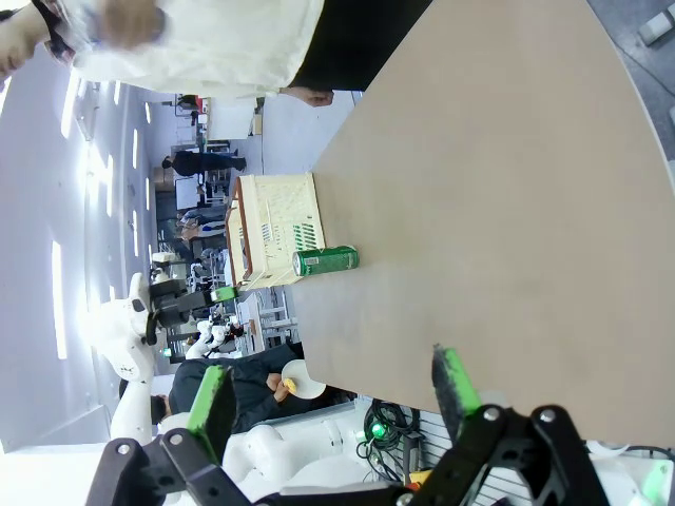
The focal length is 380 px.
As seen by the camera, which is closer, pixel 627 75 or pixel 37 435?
pixel 627 75

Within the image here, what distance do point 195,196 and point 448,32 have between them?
179.57 inches

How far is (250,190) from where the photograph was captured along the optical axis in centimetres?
83.7

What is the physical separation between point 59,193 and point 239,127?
1828mm

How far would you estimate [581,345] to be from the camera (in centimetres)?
28.6

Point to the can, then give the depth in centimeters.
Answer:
[324,261], 71.2 centimeters

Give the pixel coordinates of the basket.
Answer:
(275, 226)

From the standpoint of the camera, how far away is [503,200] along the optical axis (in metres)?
0.367

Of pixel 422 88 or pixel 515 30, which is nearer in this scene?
pixel 515 30

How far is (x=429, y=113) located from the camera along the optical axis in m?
0.467

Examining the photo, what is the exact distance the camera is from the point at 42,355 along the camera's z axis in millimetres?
2028

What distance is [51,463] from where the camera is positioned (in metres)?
1.022

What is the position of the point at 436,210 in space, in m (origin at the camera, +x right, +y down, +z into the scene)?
(0.136, -0.071, 0.485)

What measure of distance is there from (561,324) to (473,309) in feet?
0.435

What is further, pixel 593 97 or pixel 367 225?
pixel 367 225

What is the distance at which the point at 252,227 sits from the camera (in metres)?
0.820

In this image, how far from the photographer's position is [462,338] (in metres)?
0.453

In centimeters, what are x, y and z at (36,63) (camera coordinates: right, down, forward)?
(-228.4, -155.7, 202.0)

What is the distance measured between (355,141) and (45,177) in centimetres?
280.1
